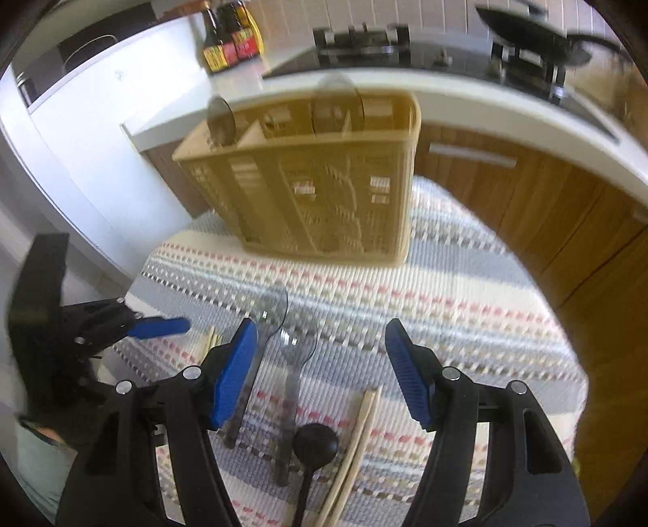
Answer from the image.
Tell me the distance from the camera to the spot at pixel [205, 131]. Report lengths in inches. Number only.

7

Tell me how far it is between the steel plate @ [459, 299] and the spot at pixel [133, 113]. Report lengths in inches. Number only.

Not found

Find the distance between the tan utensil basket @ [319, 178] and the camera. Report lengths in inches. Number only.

6

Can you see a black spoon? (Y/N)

Y

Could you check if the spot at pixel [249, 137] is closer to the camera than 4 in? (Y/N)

N

